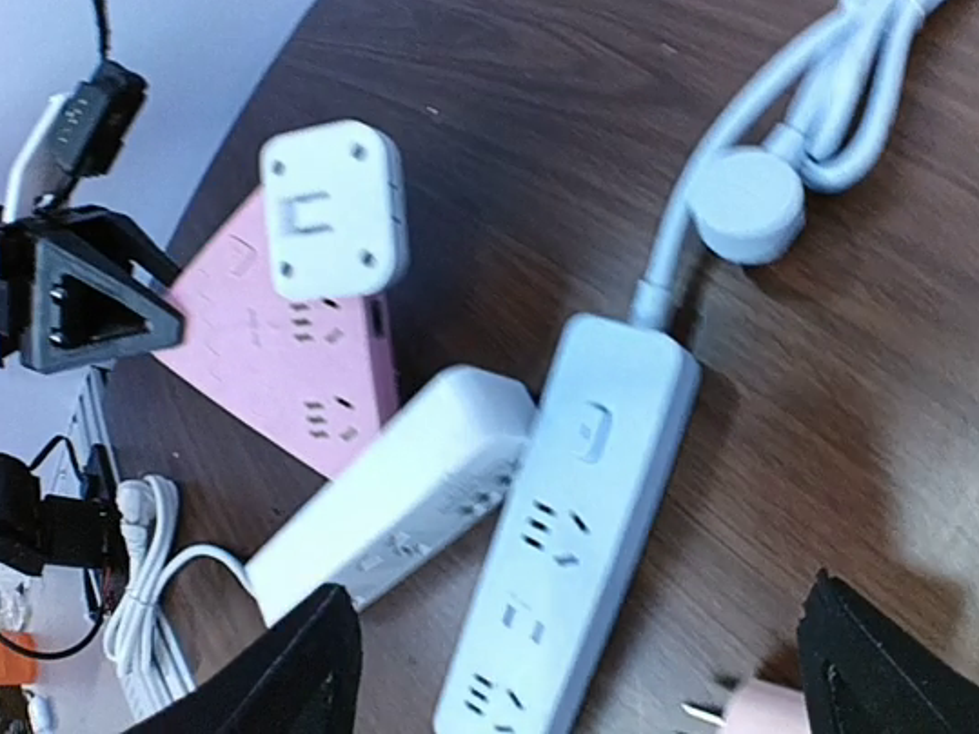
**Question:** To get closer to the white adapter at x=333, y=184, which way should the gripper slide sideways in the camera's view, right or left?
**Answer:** Left

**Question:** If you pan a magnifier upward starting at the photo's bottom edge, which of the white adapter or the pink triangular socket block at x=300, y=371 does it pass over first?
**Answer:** The pink triangular socket block

